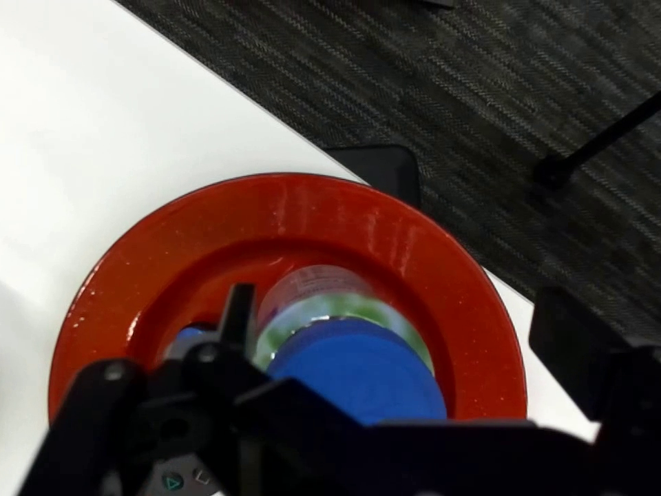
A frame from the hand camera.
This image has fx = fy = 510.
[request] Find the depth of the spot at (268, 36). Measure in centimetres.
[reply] Around 101.9 cm.
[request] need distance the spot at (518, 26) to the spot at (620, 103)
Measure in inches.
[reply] Around 10.6 in.
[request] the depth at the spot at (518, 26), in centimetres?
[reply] Around 105.3 cm.
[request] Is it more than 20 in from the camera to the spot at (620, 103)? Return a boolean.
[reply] True
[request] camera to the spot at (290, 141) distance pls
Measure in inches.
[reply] Around 11.1 in.
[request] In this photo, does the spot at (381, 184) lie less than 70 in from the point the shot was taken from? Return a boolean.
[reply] True
